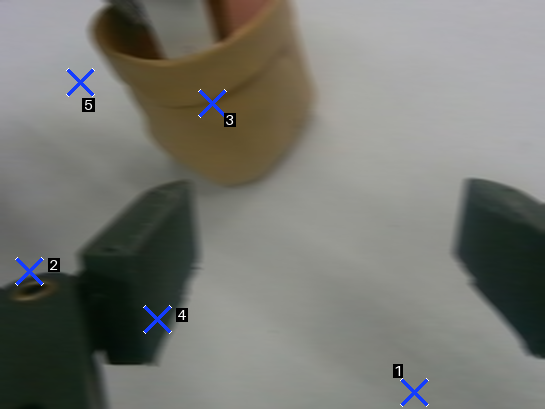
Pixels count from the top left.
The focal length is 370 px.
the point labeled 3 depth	14.2 cm
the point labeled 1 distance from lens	12.8 cm
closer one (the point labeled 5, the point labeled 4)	The point labeled 4
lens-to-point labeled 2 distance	18.2 cm
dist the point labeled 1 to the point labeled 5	26.4 cm
